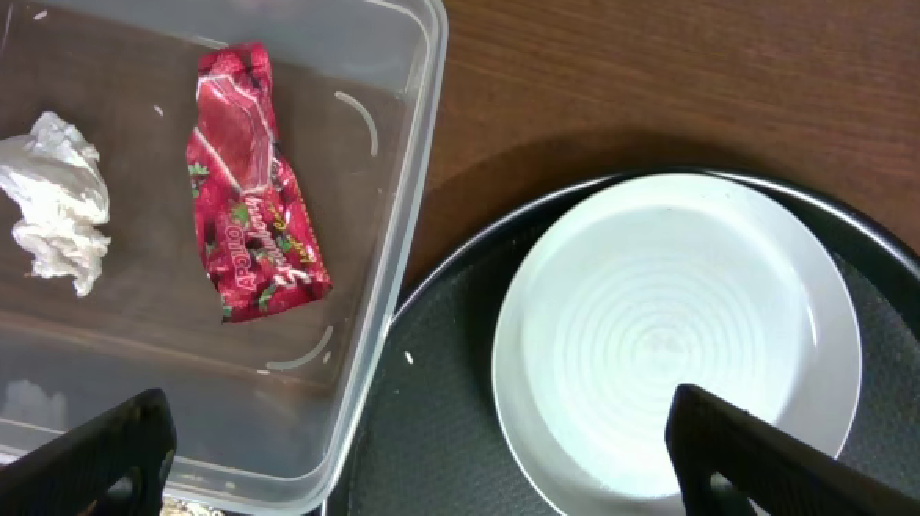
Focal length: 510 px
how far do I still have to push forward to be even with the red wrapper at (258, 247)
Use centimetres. roughly 15.2 centimetres
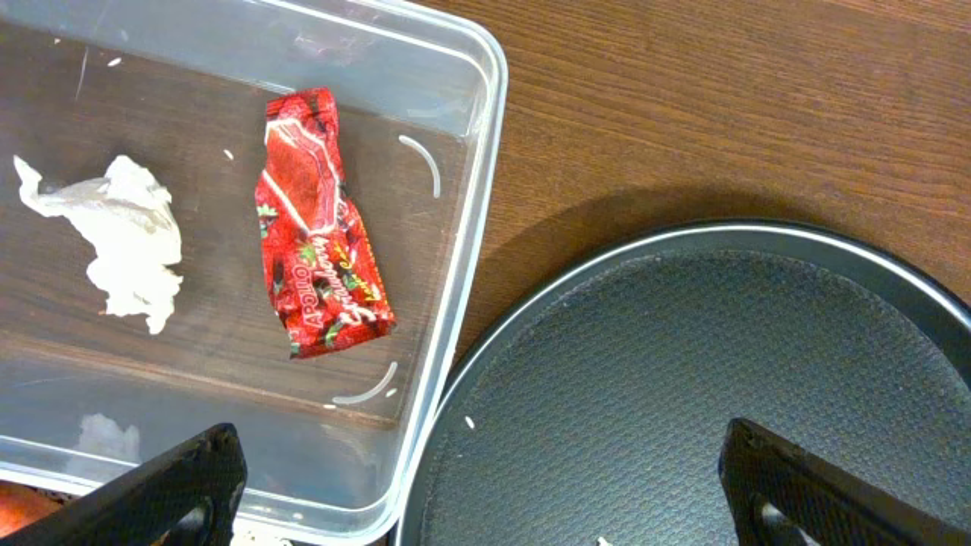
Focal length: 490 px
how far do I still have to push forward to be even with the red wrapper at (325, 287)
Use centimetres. roughly 15.1 centimetres
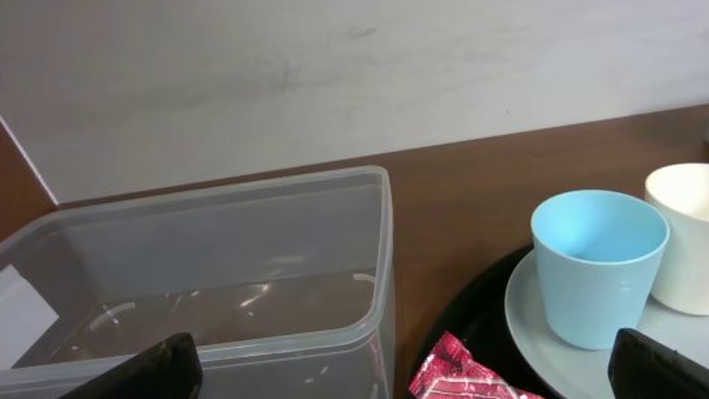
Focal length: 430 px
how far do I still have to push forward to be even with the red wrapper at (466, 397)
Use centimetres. roughly 10.2 centimetres
